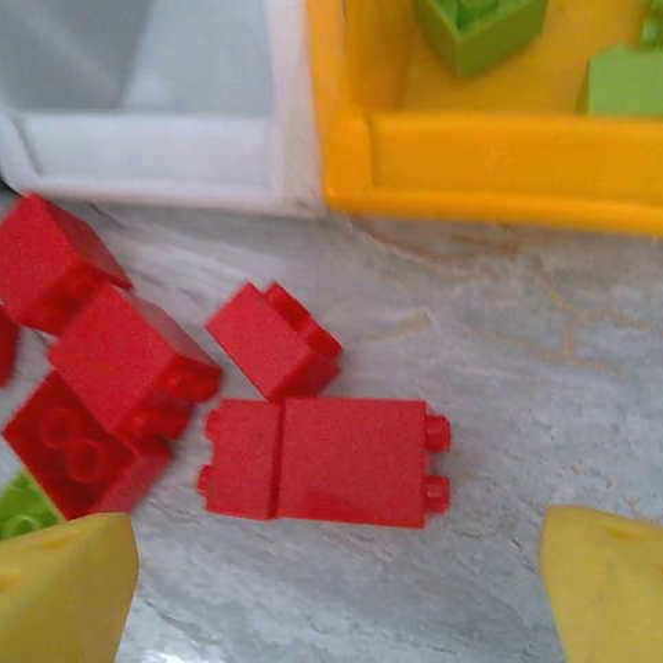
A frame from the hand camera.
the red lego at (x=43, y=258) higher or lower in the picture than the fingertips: higher
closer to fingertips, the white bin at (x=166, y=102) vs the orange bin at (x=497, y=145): the orange bin
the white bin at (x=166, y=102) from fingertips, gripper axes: 6.8 centimeters to the left / 6.3 centimeters up / 17.0 centimeters forward
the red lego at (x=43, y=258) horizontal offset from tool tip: 9.8 centimeters to the left
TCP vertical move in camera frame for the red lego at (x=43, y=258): up
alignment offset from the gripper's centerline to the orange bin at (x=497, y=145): 4.1 centimeters to the right / 5.7 centimeters up
